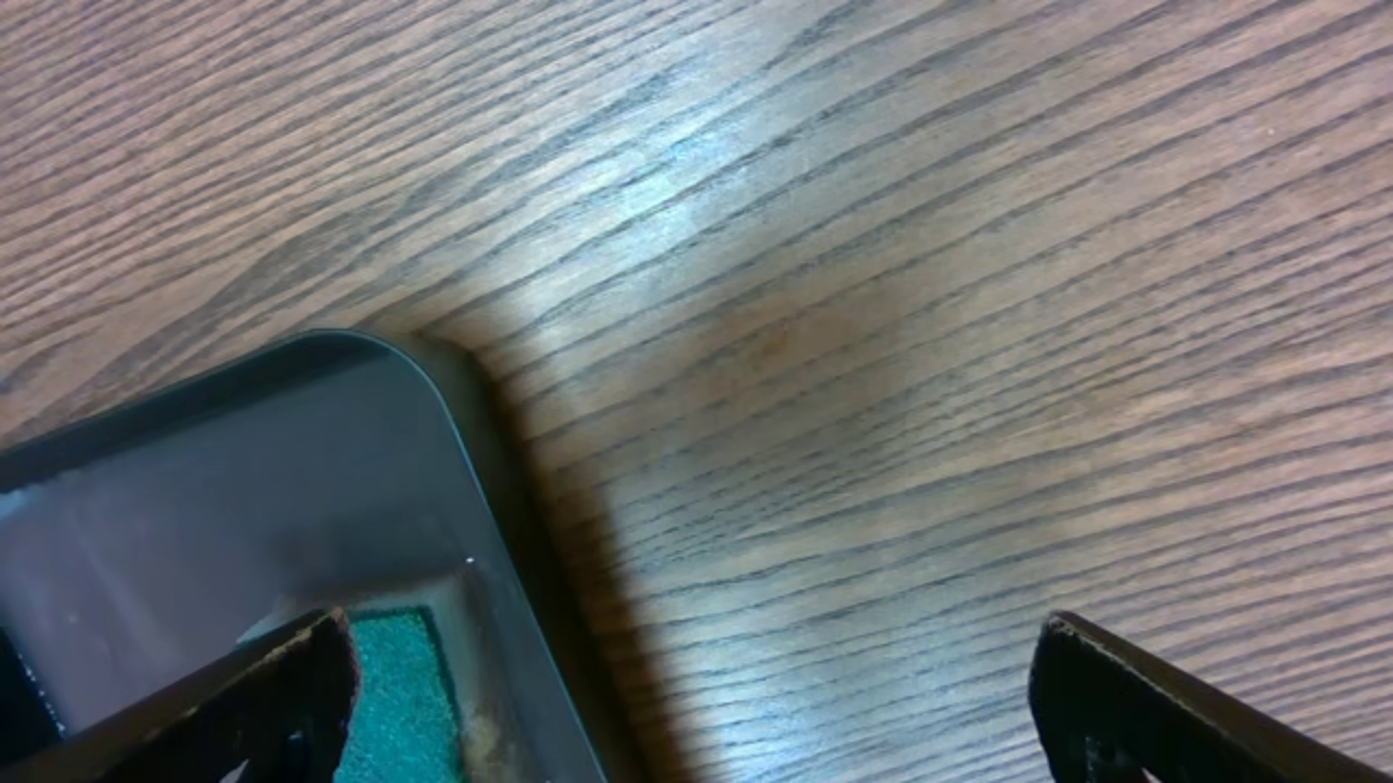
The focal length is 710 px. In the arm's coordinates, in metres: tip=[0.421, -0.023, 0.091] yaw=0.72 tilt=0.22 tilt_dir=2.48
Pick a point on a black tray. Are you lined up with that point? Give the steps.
Black tray: at (312, 475)
Going straight down, the gripper lands at: (707, 443)
Error right in the image ≈ -0.112 m
Error up in the image ≈ -0.011 m
Image right, in the arm's axes = (cos(yaw), sin(yaw)) = (cos(0.72), sin(0.72)) = (0.752, 0.659)
Image up, in the arm's axes = (-sin(yaw), cos(yaw)) = (-0.659, 0.752)
Move = error right × image right + error up × image up = -0.112 × (0.752, 0.659) + (-0.011) × (-0.659, 0.752) = (-0.077, -0.082) m
Goal = tip + move = (0.421, -0.023) + (-0.077, -0.082) = (0.344, -0.105) m
Length of the move = √((-0.077)² + (-0.082)²) = 0.112 m
Lined up (within 0.02 m)? 0.112 ≥ 0.02, so no
